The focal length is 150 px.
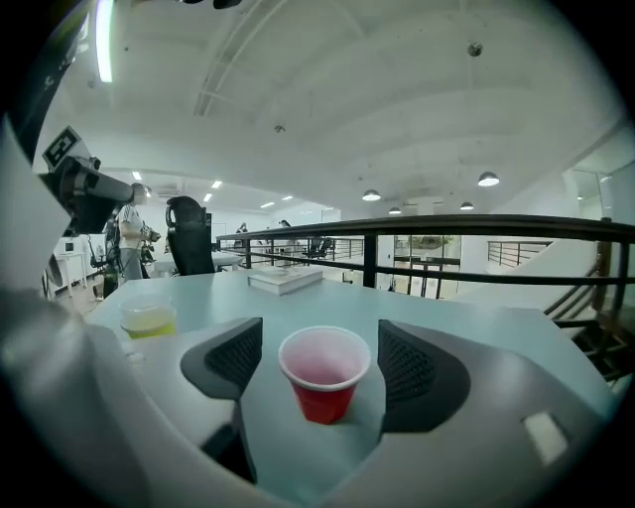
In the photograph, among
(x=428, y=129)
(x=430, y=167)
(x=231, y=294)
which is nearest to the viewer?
(x=231, y=294)

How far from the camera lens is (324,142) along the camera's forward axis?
11.760 feet

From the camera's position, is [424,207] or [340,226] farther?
[424,207]

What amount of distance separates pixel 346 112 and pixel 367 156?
69.90 inches

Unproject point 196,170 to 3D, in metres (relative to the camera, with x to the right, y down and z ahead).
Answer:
(-2.335, -1.523, 2.226)

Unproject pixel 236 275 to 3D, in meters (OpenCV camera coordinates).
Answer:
(-0.399, 0.128, 0.676)

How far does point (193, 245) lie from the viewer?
25.07 inches

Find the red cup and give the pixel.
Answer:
(323,376)

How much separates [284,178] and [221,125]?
1.943 meters

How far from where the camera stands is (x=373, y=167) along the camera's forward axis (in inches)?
175.60

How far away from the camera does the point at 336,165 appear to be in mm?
4703

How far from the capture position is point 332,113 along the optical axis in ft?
8.415

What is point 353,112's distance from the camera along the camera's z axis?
2.511 metres

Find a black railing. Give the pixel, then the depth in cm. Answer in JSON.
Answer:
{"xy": [416, 232], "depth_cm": 57.5}

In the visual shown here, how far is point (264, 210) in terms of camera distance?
223.28 inches

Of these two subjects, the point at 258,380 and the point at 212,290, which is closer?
the point at 258,380

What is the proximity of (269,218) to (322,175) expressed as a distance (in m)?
2.682

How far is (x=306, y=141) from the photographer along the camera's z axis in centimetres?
351.3

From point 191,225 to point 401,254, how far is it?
805.4cm
